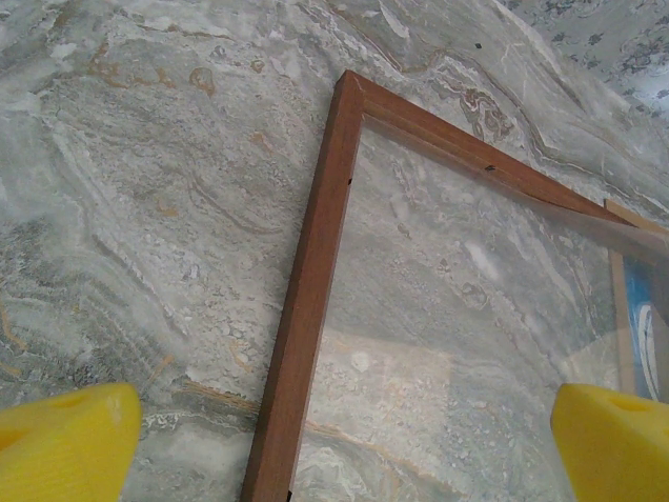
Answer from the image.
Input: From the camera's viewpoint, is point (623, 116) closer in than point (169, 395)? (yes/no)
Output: No
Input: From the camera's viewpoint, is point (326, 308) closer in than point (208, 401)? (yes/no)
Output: No
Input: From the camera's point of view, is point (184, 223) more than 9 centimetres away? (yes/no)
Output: Yes
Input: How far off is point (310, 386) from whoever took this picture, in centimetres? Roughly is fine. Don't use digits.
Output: Nineteen centimetres
